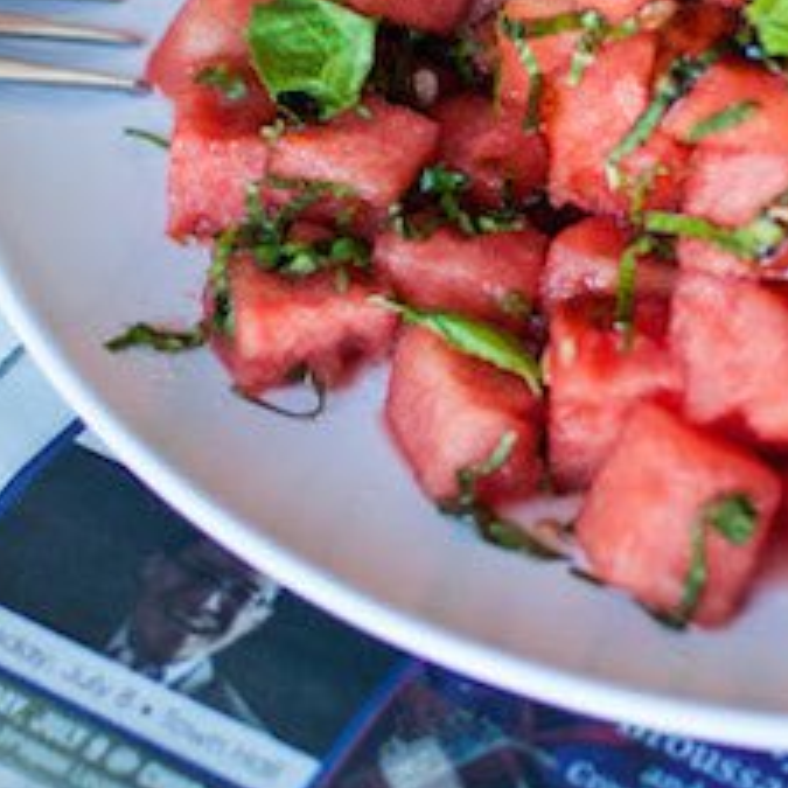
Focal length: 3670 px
The true width of the diced watermelon cube at (677, 516) is 27 mm.
The depth at the diced watermelon cube at (677, 516) is 472 mm.
